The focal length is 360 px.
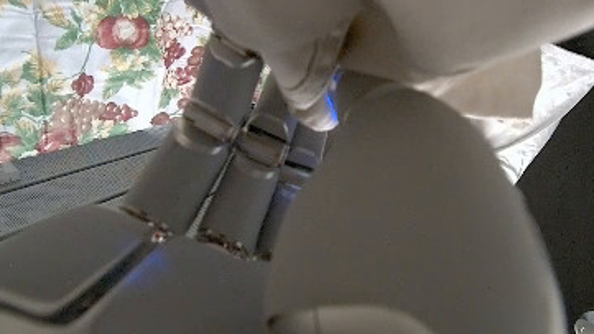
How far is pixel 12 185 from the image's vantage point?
1.484 meters

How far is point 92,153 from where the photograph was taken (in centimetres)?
170.8

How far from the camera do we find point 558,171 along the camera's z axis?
1.596 m

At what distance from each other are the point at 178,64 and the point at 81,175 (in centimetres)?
106.0

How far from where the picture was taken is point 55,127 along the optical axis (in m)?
0.649

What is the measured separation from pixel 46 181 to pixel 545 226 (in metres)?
2.193

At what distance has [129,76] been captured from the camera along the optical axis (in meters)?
0.705

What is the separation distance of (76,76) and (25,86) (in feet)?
0.229

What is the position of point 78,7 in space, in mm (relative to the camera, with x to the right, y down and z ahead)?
(-320, -219, 576)

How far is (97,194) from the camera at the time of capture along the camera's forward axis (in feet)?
5.028

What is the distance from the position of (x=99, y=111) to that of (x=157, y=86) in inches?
4.55

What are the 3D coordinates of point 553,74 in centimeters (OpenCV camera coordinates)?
(79.5, -26.3, 105.9)

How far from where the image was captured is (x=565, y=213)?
1.607 metres

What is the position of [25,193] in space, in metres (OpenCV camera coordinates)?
(-1.009, 0.092, 1.478)

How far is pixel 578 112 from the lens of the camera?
1.518 metres

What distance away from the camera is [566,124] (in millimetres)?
1546

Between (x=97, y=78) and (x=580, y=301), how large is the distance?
210.6cm
